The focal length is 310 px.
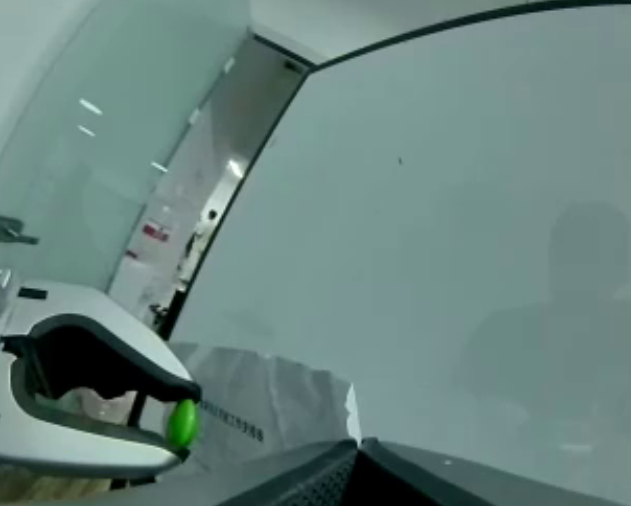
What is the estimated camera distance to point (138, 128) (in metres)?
1.180

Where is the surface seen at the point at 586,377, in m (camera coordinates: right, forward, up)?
(0.155, 0.134, -0.071)

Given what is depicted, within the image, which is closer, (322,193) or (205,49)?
(322,193)

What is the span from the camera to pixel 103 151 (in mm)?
1054

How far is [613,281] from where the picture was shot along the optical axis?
0.467 feet

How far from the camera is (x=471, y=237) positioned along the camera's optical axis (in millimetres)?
232

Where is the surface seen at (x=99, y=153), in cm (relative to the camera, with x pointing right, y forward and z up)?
(-77.8, 103.4, 35.9)

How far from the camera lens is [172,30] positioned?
1052 millimetres

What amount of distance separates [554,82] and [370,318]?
281 millimetres

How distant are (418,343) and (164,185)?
63.86 inches

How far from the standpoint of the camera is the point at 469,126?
280 millimetres

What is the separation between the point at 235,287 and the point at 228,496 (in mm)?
430

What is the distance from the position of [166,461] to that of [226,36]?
5.670 ft

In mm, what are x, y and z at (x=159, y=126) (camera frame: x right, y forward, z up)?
(-681, 1301, 548)

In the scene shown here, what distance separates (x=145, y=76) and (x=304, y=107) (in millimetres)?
865

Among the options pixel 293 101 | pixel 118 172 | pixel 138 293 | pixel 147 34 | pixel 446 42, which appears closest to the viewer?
pixel 446 42

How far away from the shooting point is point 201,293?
56.8 cm

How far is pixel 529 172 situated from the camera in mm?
214

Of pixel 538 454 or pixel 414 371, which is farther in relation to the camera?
pixel 414 371

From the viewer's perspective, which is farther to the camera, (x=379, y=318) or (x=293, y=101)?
(x=293, y=101)

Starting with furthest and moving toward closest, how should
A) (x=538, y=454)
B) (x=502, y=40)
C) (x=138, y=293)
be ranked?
(x=138, y=293) → (x=502, y=40) → (x=538, y=454)

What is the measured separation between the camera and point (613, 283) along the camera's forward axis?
14.2 cm

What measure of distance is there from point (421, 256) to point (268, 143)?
0.469 metres
